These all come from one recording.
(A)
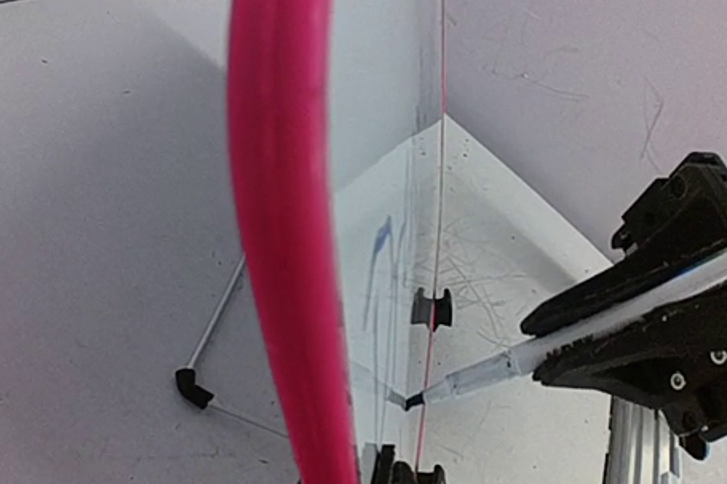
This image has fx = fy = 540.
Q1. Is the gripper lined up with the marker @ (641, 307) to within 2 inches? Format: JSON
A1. {"result": false}

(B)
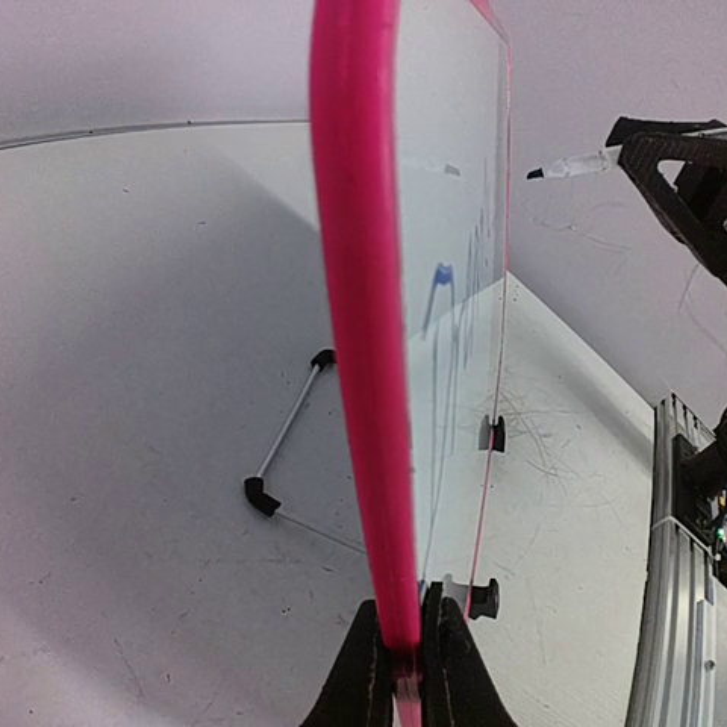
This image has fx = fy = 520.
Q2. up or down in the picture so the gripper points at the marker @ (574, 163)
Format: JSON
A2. {"result": "up"}

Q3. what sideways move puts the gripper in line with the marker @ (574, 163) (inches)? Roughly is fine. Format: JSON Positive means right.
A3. {"right_in": 3}

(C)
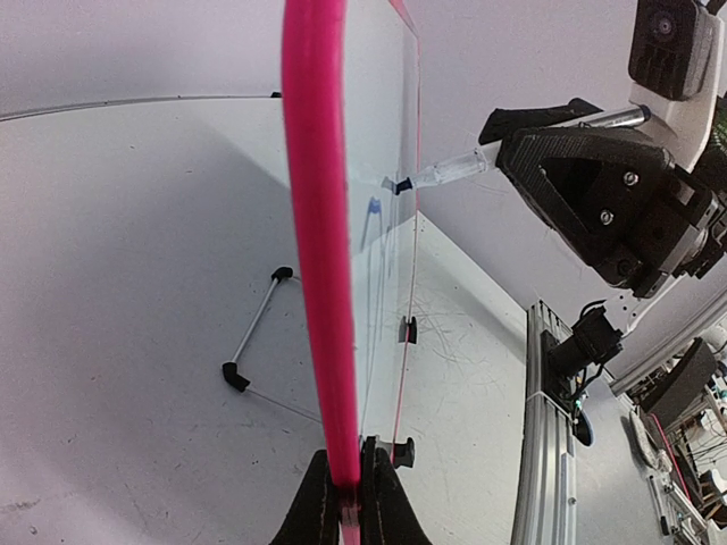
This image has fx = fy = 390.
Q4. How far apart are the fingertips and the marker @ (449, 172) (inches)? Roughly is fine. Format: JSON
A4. {"result_in": 4}

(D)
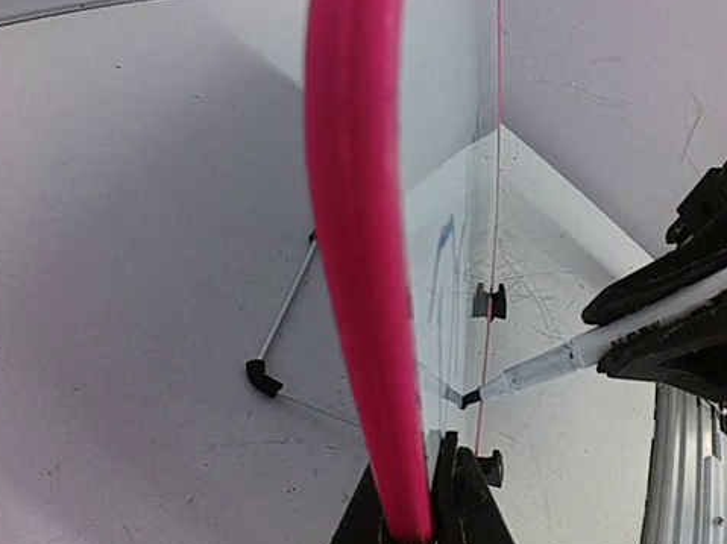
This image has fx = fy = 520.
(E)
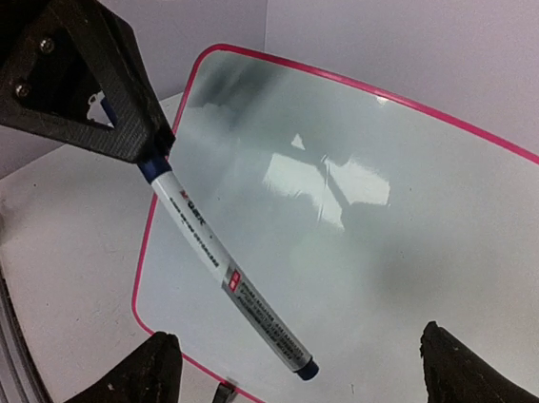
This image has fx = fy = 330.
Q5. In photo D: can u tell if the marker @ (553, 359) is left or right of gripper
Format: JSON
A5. {"result": "right"}

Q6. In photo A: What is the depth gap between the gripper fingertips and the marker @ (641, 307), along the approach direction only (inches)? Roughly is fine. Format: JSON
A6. {"result_in": 2}

